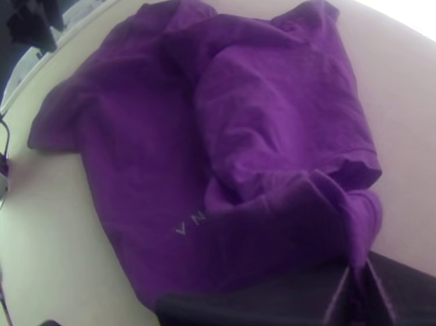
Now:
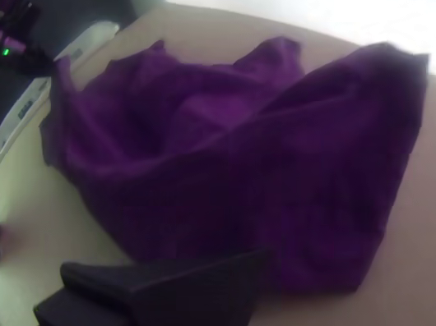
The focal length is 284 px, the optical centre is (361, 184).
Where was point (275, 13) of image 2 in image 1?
out of view
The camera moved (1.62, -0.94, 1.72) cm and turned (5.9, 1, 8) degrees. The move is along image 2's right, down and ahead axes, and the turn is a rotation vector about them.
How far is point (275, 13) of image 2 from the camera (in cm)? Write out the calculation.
Match in image 1: out of view, so can't triangulate
Depth by eye ~ 45.1 cm
